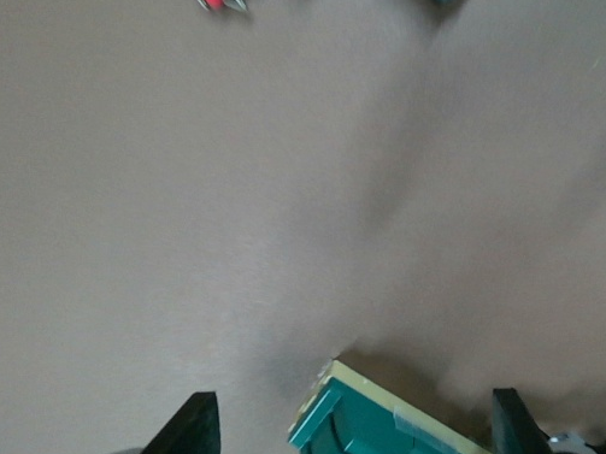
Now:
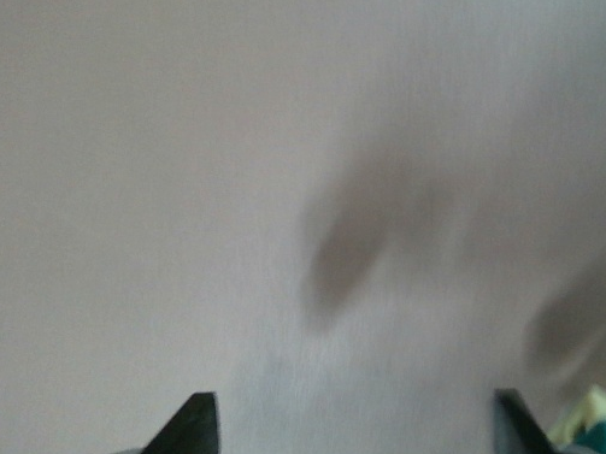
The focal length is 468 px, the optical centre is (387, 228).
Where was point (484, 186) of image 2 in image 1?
[256, 227]
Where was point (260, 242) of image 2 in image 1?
[109, 265]
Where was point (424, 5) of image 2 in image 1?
[208, 113]
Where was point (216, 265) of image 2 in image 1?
[76, 282]
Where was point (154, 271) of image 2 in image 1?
[27, 288]
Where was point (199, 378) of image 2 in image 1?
[67, 366]
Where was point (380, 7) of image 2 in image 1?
[179, 113]
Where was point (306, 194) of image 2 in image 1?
[139, 232]
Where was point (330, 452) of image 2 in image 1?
[171, 411]
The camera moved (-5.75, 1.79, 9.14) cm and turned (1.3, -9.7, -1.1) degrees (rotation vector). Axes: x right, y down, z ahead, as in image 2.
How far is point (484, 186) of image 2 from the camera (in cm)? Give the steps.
Match in image 1: (256, 227)
Lens distortion: small
Corrected for the turn = (256, 227) rotated by (-1.3, 9.7, 1.1) degrees = (338, 236)
Shift in x = 338 − 484 = -146 px
Pixels from centre = 338 − 387 = -49 px
Depth = (focal length × move right − pixels from centre × move ahead) / shift = (468 × (-5.75) − (-49) × 9.14) / (-146) = (-2691 − (-447.86)) / (-146) = -2243.14 / (-146) = 15.4 cm
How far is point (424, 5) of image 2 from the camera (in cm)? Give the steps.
Match in image 1: (208, 113)
Lens distortion: small
Corrected for the turn = (208, 113) rotated by (-1.3, 9.7, 1.1) degrees = (297, 127)
Shift in x = 297 − 424 = -127 px
Pixels from centre = 297 − 387 = -90 px
Depth = (focal length × move right − pixels from centre × move ahead) / shift = (468 × (-5.75) − (-90) × 9.14) / (-127) = (-2691 − (-822.6)) / (-127) = -1868.4 / (-127) = 14.7 cm
